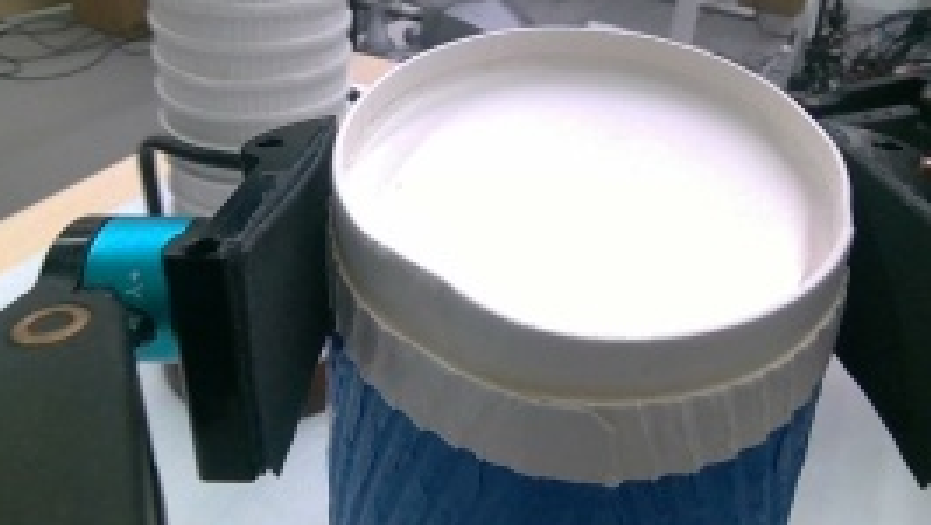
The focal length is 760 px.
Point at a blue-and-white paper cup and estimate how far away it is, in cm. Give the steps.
Location: (589, 229)
Opposite edges: (337, 306), (838, 306)
Apparent span = 838 − 337 = 501 px
Real span ≈ 5.3 cm
Distance from the camera = focal length × real span / apparent span = 760 × 5.3 / 501 = 8.0 cm
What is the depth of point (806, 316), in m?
0.076
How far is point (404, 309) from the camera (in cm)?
7.5
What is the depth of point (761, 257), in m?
0.085
